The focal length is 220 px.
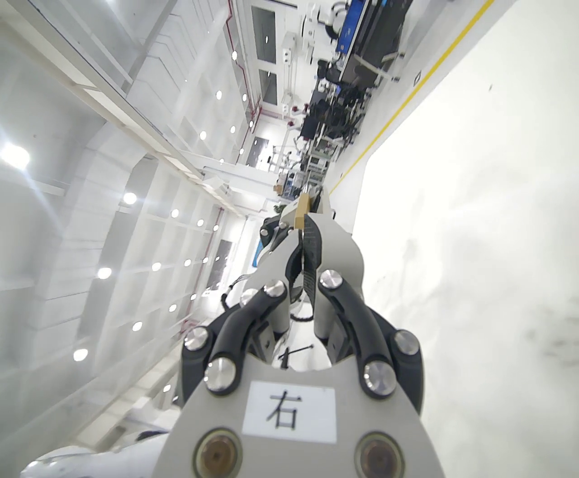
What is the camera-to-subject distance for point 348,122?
4346 millimetres

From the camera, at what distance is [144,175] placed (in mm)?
3686

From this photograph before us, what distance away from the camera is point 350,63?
9.509 ft

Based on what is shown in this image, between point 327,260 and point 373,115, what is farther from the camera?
point 373,115

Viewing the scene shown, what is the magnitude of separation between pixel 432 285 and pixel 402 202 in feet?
0.571

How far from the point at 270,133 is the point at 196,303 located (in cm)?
535.1

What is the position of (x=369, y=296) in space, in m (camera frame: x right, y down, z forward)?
(0.157, 0.136, 0.435)

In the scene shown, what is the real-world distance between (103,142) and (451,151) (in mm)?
3899

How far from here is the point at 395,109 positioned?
98.86 inches

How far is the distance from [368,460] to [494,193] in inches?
10.42

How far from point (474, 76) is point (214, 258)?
6.663 m

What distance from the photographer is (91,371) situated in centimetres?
324.6

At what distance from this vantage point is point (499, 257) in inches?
7.41

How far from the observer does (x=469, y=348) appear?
0.194 m

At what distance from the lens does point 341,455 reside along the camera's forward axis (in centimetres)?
4.4

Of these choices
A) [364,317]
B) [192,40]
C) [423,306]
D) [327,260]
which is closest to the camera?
[364,317]

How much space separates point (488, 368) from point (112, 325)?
4.999m

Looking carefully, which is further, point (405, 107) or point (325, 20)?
point (325, 20)

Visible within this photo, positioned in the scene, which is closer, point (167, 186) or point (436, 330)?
point (436, 330)

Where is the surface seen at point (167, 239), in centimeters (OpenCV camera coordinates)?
(-270.5, 23.1, 463.4)

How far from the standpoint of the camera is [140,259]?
13.162 feet

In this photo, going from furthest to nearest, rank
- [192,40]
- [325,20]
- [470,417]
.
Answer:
1. [192,40]
2. [325,20]
3. [470,417]

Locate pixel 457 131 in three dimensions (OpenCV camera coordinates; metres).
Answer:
(0.227, -0.133, 0.286)
